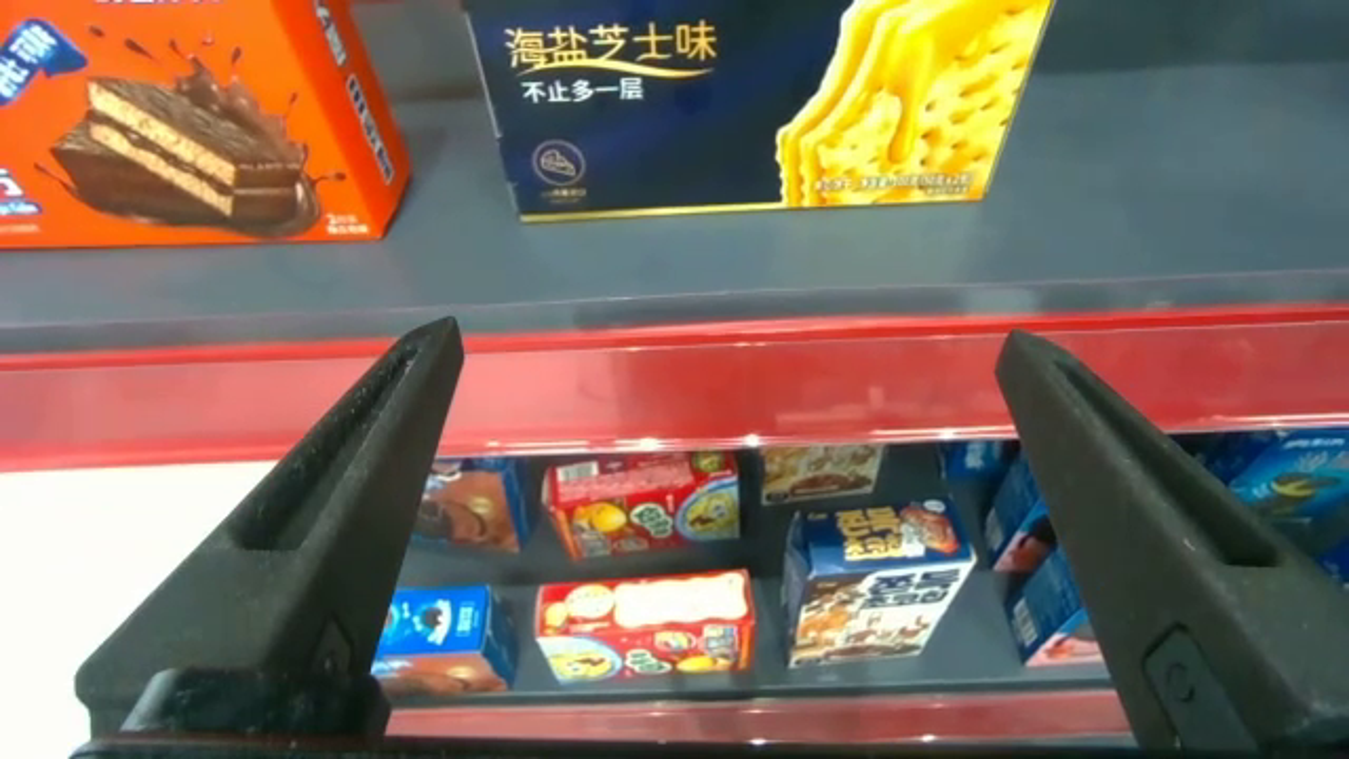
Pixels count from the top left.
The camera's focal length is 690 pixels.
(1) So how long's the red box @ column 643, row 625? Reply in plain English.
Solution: The longest side of the red box @ column 643, row 625 is approximately 16.3 centimetres.
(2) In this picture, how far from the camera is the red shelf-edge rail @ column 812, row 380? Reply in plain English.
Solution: By my estimate, the red shelf-edge rail @ column 812, row 380 is 24.6 centimetres from the camera.
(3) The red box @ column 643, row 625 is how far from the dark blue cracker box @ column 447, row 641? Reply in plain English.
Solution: Measured point to point, the dark blue cracker box @ column 447, row 641 and the red box @ column 643, row 625 are 14.8 centimetres apart.
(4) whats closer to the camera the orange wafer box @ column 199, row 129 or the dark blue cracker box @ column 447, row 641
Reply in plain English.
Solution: Comparing how far the orange wafer box @ column 199, row 129 and the dark blue cracker box @ column 447, row 641 are from the camera, the nearer is the orange wafer box.
